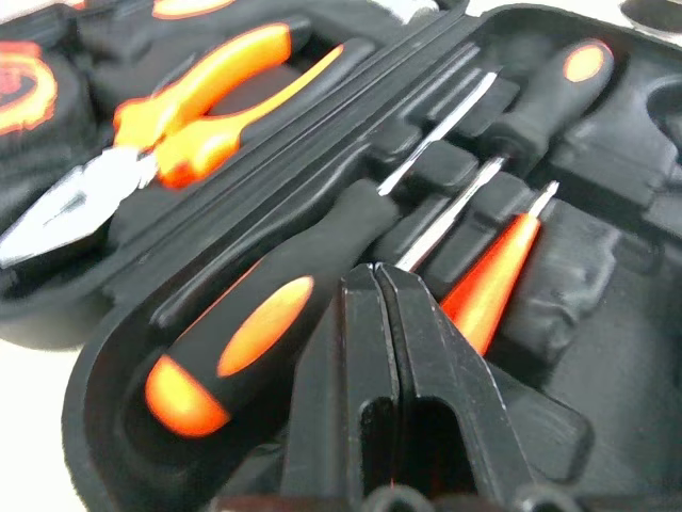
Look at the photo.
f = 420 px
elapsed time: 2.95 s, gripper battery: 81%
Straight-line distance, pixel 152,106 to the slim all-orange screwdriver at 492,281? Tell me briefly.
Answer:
Around 12.3 cm.
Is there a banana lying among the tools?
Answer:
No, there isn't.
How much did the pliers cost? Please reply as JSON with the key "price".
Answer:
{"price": "can't tell from the photo"}
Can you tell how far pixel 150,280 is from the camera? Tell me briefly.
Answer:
10.1 cm.
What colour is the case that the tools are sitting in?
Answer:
The case is black.
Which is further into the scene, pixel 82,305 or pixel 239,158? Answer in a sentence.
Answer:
Pixel 239,158 is further away.
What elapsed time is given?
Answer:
2.95 s
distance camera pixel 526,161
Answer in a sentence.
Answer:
That's 14.0 cm.
